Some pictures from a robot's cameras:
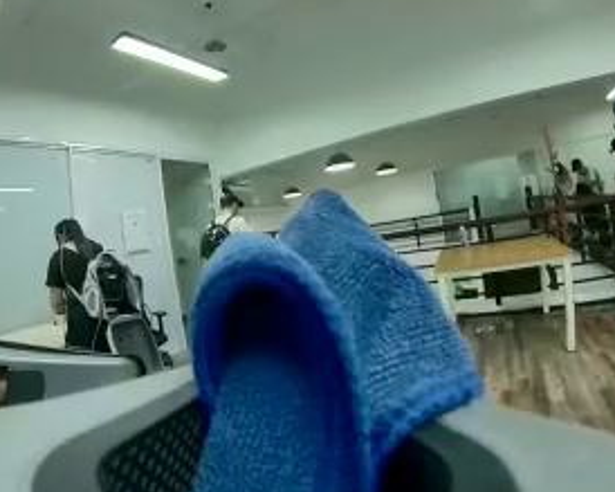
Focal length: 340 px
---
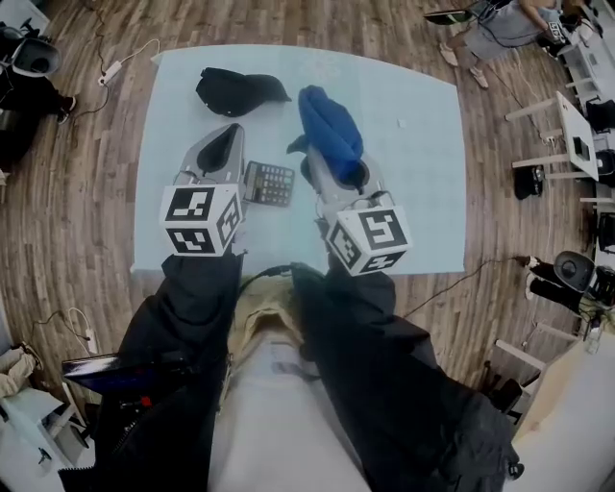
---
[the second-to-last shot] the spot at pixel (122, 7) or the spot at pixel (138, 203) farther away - The spot at pixel (138, 203).
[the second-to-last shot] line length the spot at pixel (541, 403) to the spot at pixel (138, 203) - 12.6 ft.
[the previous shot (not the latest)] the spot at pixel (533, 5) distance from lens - 8.4 ft.
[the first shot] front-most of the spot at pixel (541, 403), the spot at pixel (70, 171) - The spot at pixel (541, 403).
